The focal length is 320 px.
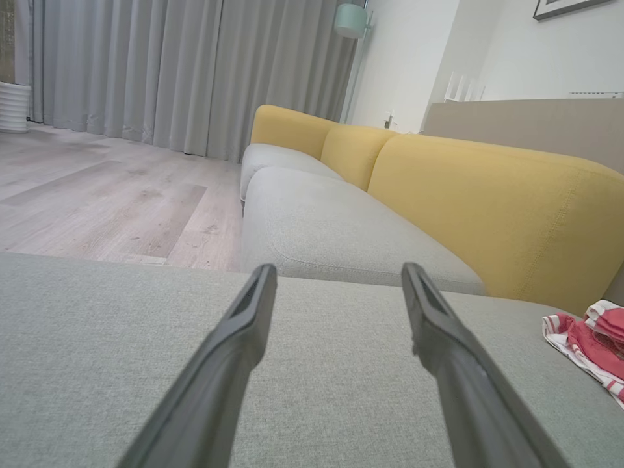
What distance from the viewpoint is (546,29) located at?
140.9 centimetres

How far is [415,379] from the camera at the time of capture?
0.916 ft

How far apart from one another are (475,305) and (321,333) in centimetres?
30.9

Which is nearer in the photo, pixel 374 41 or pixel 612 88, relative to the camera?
pixel 612 88

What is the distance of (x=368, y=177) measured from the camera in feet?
5.778

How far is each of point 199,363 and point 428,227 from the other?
111.9 centimetres

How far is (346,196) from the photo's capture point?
115.2 cm

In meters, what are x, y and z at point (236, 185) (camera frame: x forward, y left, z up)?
(2.551, 0.581, 0.376)

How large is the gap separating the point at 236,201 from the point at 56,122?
2.336 meters

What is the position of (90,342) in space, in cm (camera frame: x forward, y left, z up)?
(25.4, 17.4, -8.5)

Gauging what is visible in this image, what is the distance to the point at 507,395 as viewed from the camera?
0.187 ft

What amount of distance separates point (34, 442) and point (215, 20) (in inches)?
145.96

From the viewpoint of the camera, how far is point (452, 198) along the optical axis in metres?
1.002

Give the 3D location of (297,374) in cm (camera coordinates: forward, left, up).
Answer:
(26.1, 1.2, -11.7)

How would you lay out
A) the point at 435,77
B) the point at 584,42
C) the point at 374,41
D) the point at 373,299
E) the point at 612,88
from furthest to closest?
the point at 374,41 > the point at 435,77 > the point at 584,42 > the point at 612,88 > the point at 373,299

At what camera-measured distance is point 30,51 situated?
2.912m

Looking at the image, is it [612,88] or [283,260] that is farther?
[612,88]

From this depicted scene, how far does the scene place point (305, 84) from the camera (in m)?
3.448

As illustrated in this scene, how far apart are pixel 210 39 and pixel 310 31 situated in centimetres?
98.3

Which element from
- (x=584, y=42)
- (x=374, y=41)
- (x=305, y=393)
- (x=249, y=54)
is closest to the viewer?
(x=305, y=393)

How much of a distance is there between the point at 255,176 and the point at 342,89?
8.358ft

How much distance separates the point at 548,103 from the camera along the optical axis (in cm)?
105.3

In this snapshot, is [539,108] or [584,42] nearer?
[539,108]
